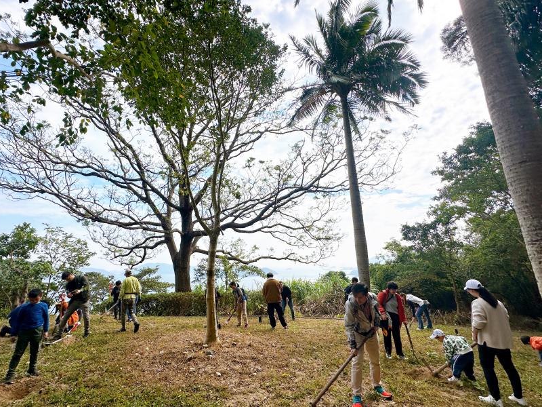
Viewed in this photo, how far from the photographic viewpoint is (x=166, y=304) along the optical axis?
45.0 ft

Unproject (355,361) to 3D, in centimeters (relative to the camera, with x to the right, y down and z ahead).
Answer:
(131, 250, 429)

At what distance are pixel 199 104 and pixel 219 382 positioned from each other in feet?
20.9

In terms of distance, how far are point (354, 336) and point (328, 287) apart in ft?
39.3

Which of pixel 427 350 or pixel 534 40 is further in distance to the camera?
pixel 534 40

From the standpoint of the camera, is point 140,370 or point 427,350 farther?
point 427,350

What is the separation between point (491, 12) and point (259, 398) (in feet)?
23.4

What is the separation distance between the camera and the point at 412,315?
13421 millimetres

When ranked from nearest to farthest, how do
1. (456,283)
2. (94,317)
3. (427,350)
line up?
(427,350) → (94,317) → (456,283)

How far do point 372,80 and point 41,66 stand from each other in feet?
38.8

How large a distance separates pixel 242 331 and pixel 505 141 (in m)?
8.19

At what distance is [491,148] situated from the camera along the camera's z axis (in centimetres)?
1202

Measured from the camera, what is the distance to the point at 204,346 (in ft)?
20.2

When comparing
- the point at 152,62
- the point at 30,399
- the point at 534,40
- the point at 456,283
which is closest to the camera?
the point at 30,399

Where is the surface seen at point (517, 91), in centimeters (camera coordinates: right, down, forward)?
(362, -166, 422)

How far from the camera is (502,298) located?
1283 cm

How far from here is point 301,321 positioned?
38.4 feet

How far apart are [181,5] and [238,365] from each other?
734 centimetres

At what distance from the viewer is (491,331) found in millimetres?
4476

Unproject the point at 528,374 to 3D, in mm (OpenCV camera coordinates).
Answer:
(5282, 3551, 5918)

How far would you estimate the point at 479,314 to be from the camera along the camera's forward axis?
15.0 ft

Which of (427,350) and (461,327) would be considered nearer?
(427,350)

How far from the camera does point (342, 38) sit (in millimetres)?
11559
